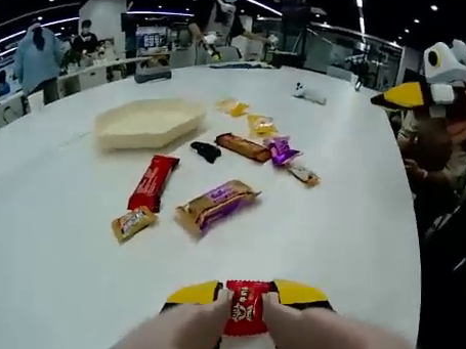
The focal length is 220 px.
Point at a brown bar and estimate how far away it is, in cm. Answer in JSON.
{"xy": [243, 146], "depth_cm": 30.8}
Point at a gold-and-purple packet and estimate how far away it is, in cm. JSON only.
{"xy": [217, 204], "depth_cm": 19.7}
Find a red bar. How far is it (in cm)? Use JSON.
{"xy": [154, 181], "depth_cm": 22.5}
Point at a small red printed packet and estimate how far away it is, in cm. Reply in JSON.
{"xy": [248, 308], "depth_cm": 10.7}
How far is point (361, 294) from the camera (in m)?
0.141
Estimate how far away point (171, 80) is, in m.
0.804
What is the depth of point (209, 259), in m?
0.168
